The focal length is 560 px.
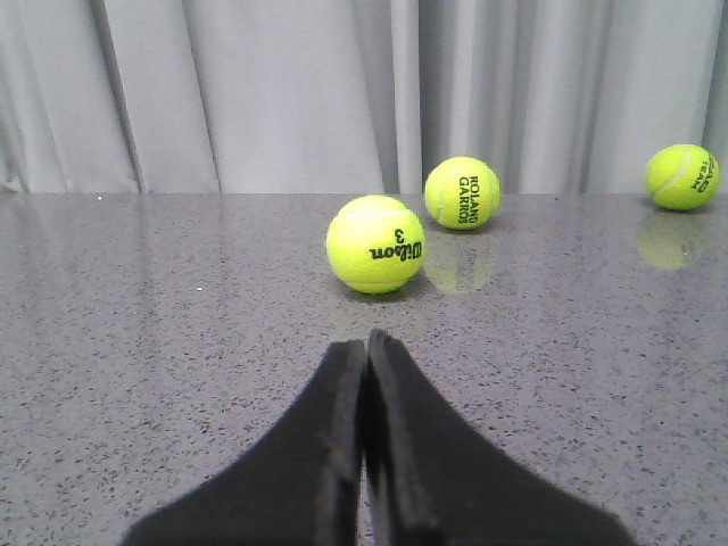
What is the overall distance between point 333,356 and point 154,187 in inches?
24.83

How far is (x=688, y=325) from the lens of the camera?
34.1 centimetres

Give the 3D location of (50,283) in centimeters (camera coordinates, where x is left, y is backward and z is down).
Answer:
(24.3, -43.4, 2.8)

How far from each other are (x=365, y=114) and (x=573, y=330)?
14.66 inches

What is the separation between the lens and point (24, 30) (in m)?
0.61

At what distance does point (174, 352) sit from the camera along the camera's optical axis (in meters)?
0.33

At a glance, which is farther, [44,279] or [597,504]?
[44,279]

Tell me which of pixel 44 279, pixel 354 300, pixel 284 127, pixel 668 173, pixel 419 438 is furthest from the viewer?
pixel 284 127

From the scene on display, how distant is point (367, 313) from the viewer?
0.37 metres

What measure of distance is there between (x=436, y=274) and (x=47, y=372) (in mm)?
263

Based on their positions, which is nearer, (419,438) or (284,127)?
(419,438)

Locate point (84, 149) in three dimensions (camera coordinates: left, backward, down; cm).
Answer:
(33.2, -66.6, -11.6)

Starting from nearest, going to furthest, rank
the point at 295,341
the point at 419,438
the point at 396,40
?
the point at 419,438, the point at 295,341, the point at 396,40

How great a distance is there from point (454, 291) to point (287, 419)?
1.053ft

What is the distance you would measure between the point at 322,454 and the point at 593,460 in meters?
0.20

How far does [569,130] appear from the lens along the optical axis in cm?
62.8

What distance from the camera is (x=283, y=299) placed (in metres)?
0.39

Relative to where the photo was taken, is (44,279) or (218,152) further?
(218,152)

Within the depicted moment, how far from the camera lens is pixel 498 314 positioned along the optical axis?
14.27 inches

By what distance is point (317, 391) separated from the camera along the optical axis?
0.09 m

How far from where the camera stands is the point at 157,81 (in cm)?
62.6

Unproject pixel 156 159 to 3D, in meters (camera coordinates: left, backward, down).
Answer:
(0.248, -0.666, -0.104)

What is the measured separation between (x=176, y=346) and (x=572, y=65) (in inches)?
19.41
